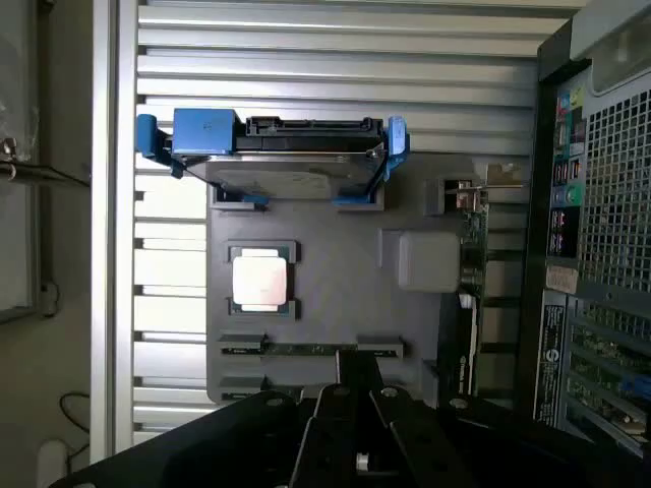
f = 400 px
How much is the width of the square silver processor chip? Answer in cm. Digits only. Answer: 4.2
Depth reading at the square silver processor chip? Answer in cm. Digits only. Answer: 31.4
